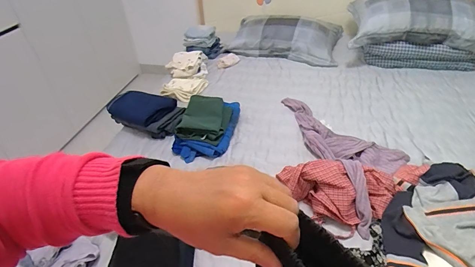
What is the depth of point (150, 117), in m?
1.33
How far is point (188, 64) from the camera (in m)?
1.72
